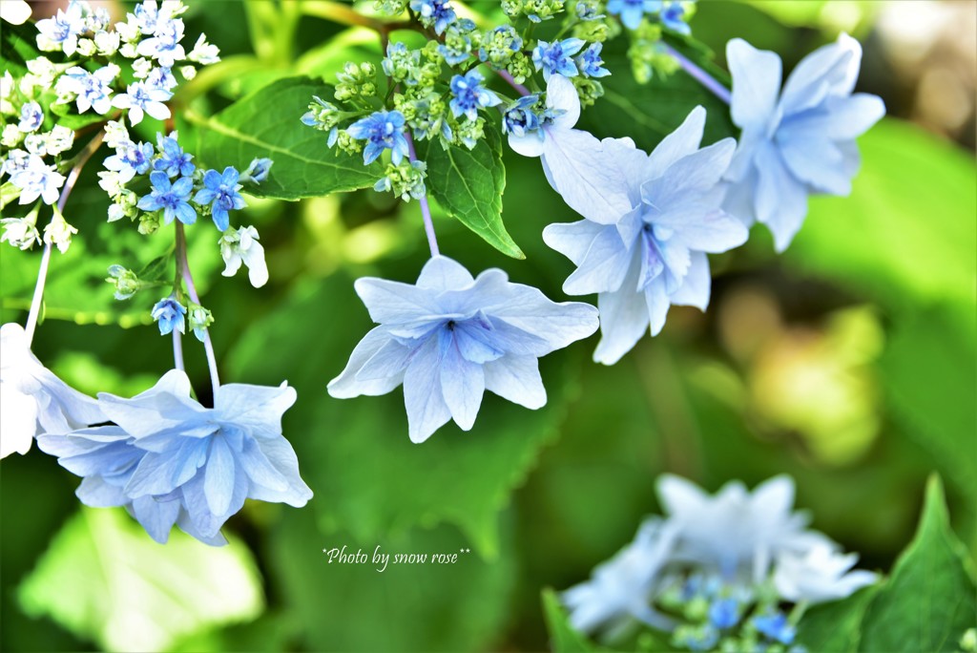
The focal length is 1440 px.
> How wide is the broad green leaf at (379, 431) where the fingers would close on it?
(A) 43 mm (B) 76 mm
B
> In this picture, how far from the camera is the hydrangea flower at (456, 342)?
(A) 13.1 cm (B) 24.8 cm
B
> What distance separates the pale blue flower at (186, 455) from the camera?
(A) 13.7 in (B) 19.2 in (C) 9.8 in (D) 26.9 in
C
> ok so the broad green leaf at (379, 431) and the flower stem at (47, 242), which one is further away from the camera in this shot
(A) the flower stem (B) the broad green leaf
B
